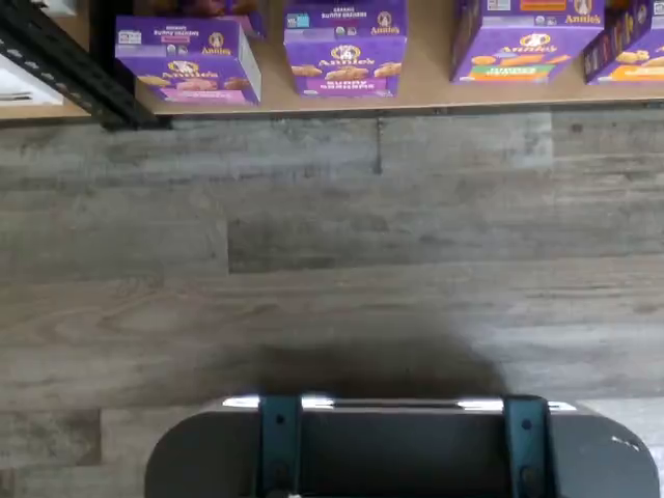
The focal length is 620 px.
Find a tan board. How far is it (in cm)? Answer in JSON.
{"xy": [427, 87], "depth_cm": 89.7}
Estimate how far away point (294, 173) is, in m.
0.967
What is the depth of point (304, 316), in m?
0.952
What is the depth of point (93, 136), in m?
0.980
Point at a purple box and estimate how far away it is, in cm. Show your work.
Location: (194, 61)
Endpoints: (117, 58), (255, 62)
Span in the image = √((255 - 117)² + (62 - 58)²) = 138 px
True span ≈ 16.6 cm
Distance from the camera = focal length · true span / span in the image = 620 · 16.6 / 138 = 74.6 cm
